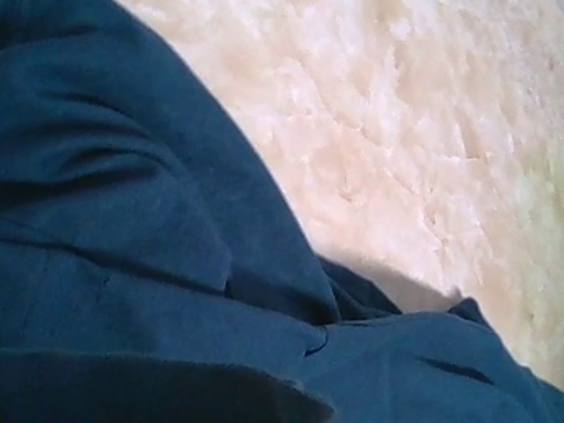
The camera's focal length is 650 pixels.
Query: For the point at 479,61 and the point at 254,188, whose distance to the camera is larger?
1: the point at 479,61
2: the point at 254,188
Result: 1: the point at 479,61
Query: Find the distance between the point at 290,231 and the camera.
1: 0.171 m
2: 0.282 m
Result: 2: 0.282 m
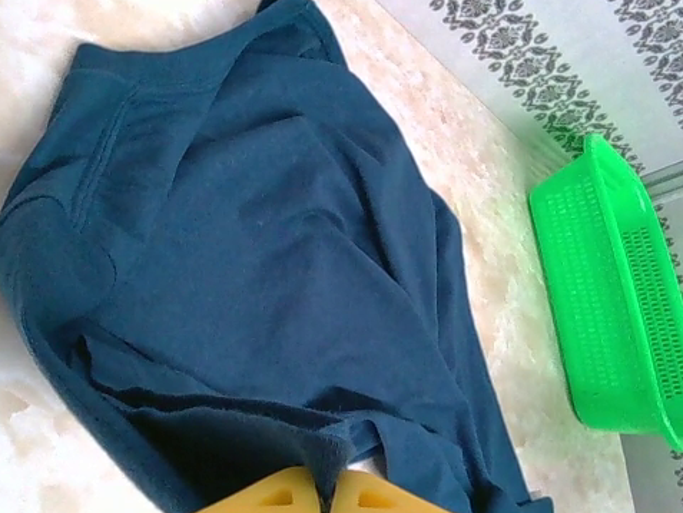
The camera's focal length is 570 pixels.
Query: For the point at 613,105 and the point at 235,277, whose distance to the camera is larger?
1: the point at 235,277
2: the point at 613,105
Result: 2: the point at 613,105
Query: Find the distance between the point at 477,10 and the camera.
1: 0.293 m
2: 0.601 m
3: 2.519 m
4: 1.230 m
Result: 2: 0.601 m
